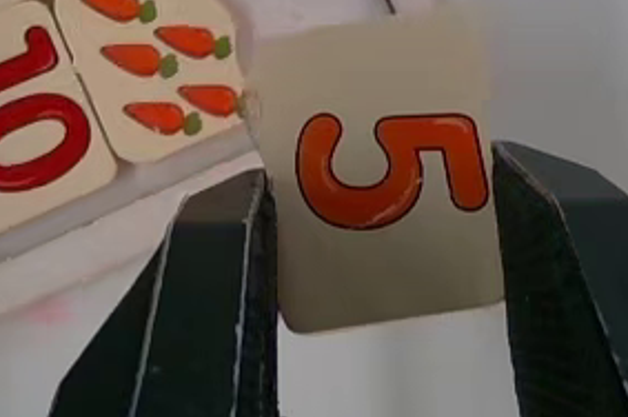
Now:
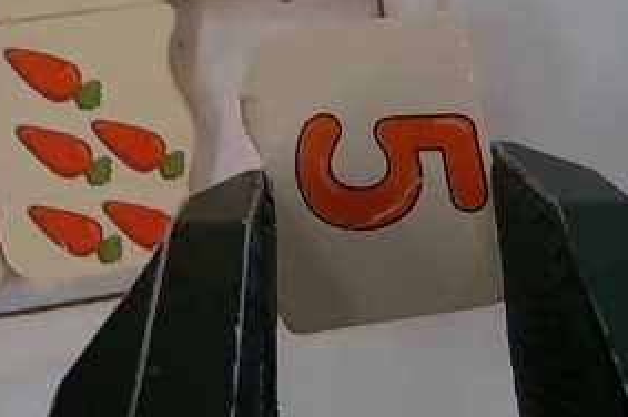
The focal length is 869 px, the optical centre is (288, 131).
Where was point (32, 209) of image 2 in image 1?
[126, 107]
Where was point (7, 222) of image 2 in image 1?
[110, 123]
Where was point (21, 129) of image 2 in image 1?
[103, 49]
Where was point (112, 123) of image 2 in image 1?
[169, 27]
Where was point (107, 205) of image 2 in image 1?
[181, 90]
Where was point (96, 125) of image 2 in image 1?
[158, 32]
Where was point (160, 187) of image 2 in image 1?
[217, 66]
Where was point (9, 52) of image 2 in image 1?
out of view
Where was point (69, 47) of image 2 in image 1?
out of view
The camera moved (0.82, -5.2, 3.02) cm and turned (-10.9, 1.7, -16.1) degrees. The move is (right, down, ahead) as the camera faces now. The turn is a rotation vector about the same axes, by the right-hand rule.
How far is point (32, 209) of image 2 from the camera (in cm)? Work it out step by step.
In image 1: (126, 107)
Lens distortion: small
Corrected for the turn = (126, 107) rotated by (10.9, -1.7, 16.1) degrees = (132, -110)
Disparity in y = -110 − 209 = -319 px
Pixels from centre = -110 − 131 = -241 px
Depth = (focal length × move down − pixels from centre × move ahead) ÷ disparity = (869 × (-5.2) − (-241) × 3.02) ÷ (-319) = (-4518.8 − (-727.82)) ÷ (-319) = -3790.98 ÷ (-319) = 11.9 cm
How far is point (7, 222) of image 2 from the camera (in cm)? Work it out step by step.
In image 1: (110, 123)
Lens distortion: small
Corrected for the turn = (110, 123) rotated by (10.9, -1.7, 16.1) degrees = (111, -98)
Disparity in y = -98 − 222 = -320 px
Pixels from centre = -98 − 131 = -229 px
Depth = (focal length × move down − pixels from centre × move ahead) ÷ disparity = (869 × (-5.2) − (-229) × 3.02) ÷ (-320) = (-4518.8 − (-691.58)) ÷ (-320) = -3827.22 ÷ (-320) = 12.0 cm
